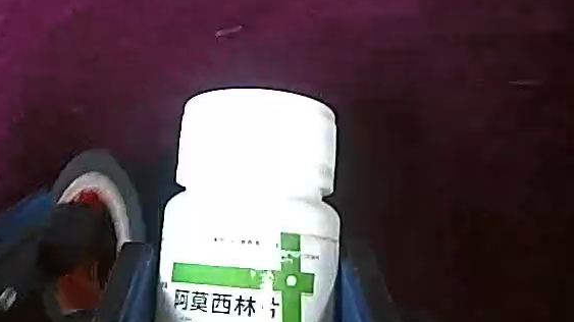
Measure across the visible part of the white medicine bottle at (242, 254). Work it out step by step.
Physical size ≈ 3.3 cm
Endpoints: (160, 249), (340, 261)
Size in pixels = √((340 − 160)² + (261 − 249)²) = 180 px
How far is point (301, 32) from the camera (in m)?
0.22
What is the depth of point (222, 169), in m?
0.11
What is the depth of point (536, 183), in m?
0.16
